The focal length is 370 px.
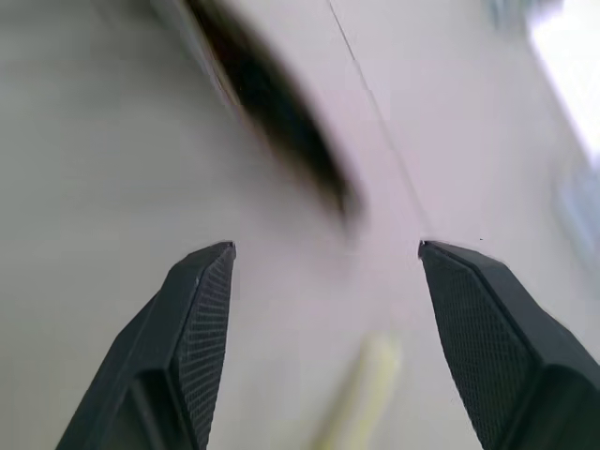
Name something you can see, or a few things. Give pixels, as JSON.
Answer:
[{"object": "highlighter", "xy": [361, 393]}]

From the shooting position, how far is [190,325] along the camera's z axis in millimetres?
64

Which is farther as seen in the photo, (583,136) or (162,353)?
(583,136)

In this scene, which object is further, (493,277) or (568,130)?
(568,130)

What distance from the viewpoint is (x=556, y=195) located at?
404mm

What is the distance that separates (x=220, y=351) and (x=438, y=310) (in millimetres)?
52

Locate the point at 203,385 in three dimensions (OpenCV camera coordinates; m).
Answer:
(-0.017, 0.030, 0.069)

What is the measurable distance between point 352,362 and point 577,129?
0.492 meters

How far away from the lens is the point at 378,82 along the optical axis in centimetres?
32.2

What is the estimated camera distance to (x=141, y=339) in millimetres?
61

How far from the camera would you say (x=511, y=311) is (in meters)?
0.063

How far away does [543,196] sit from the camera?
391mm

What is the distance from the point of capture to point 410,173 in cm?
30.3

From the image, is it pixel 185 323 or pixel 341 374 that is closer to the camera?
pixel 185 323

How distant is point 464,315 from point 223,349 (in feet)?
0.172

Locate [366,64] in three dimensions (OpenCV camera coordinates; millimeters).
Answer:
(61, -140, 323)

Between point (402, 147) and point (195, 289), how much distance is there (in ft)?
0.897

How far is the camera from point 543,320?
62 millimetres
